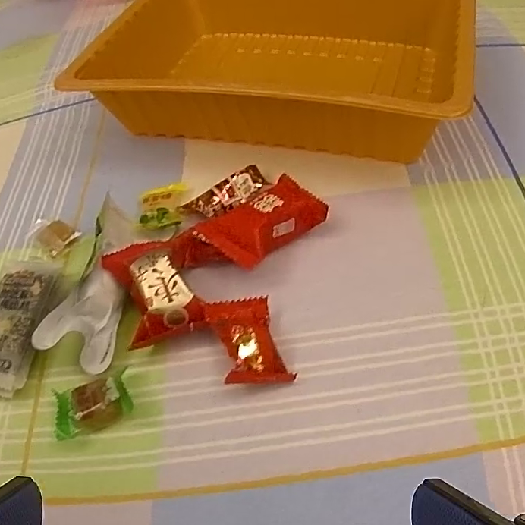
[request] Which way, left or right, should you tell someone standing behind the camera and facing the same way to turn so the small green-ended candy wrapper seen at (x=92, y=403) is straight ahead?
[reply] left
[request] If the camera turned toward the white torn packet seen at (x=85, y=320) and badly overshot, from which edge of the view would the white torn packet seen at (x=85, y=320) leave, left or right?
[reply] right
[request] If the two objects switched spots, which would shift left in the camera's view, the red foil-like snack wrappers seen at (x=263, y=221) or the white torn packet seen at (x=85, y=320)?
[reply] the red foil-like snack wrappers
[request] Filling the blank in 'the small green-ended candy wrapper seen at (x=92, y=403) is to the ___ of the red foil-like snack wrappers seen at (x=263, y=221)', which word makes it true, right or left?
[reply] left
